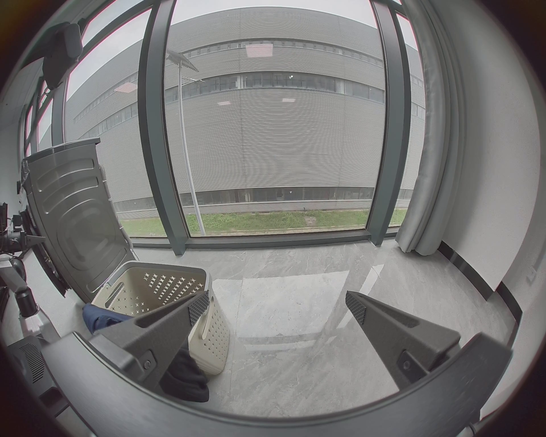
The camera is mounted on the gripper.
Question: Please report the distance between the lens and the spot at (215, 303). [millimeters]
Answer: around 417 mm

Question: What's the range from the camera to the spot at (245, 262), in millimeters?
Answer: around 913 mm

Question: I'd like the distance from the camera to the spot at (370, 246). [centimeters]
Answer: around 100.5 cm

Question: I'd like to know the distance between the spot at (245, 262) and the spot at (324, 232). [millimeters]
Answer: around 629 mm

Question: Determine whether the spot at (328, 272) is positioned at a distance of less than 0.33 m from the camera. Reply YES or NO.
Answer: NO

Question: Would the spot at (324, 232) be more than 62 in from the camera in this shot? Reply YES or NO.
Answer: NO

